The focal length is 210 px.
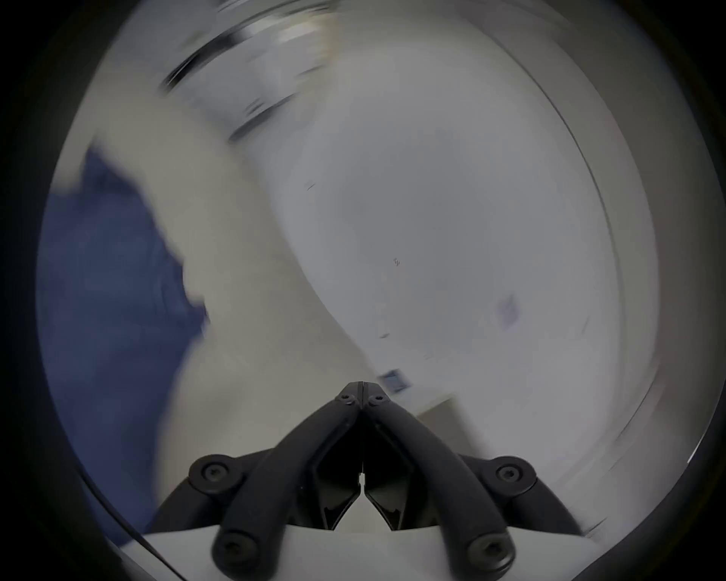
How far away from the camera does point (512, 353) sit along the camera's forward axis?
1.27m

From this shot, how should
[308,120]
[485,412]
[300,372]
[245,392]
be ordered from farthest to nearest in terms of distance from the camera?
1. [485,412]
2. [308,120]
3. [300,372]
4. [245,392]

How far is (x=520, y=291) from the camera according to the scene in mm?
1196

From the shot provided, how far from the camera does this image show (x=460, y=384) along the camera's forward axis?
130.4cm

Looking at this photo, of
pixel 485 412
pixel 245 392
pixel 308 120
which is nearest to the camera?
pixel 245 392

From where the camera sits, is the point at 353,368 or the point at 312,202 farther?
the point at 312,202

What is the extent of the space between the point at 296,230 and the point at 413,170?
75.1 cm

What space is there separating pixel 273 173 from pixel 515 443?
3.06m

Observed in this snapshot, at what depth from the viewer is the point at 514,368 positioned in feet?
4.23

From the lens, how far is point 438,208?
3.675 ft

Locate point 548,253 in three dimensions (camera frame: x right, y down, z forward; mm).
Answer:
(1324, -271, 1147)

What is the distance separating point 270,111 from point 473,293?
5.822 ft

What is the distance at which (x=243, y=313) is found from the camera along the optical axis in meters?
0.47

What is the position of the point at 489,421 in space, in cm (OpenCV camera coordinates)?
(104.4, 108.5, 136.6)

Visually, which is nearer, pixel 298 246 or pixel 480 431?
pixel 298 246

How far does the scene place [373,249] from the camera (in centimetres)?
116.2

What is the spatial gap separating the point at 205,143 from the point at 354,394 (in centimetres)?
127.6

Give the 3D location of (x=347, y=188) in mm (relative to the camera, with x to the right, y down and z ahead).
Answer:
(-89, -571, 1106)

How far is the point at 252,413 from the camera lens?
309 mm

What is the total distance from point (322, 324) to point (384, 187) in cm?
80.2

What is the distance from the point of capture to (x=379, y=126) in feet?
3.39

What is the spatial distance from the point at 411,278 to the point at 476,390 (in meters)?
0.98

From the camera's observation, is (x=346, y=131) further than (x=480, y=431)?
No
